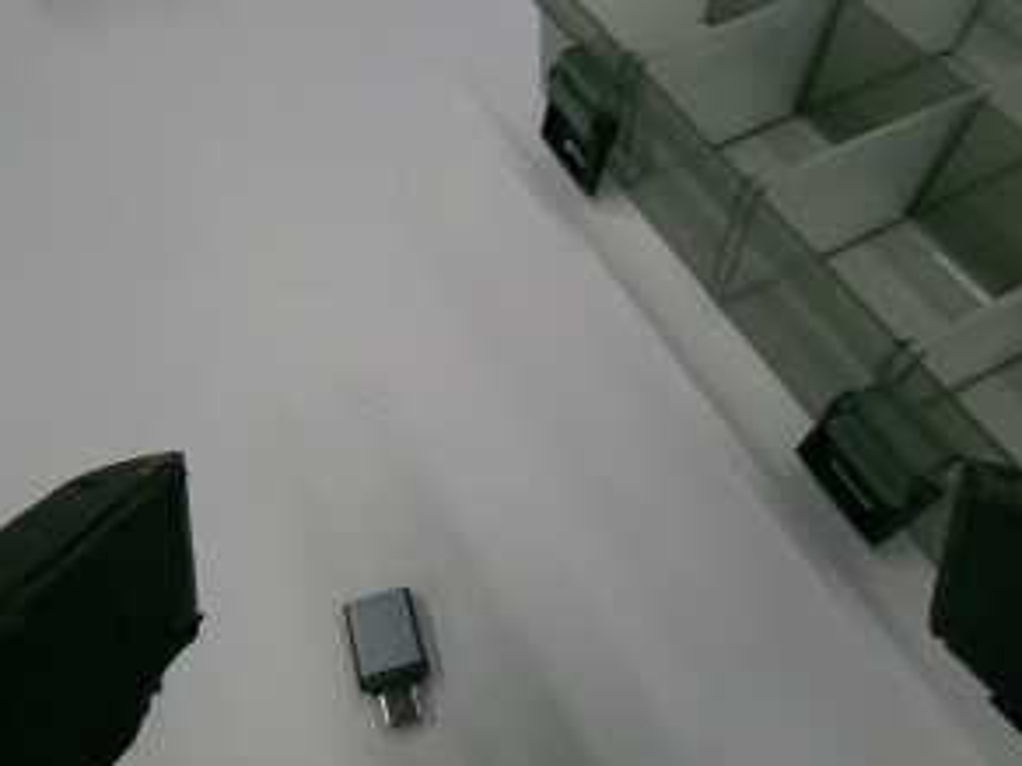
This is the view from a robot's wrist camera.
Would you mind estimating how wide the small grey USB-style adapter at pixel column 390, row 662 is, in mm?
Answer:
Roughly 13 mm.
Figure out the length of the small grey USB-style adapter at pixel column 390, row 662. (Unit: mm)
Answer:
Roughly 26 mm.
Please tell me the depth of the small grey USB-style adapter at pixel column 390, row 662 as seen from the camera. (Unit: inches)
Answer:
Roughly 6.0 in.
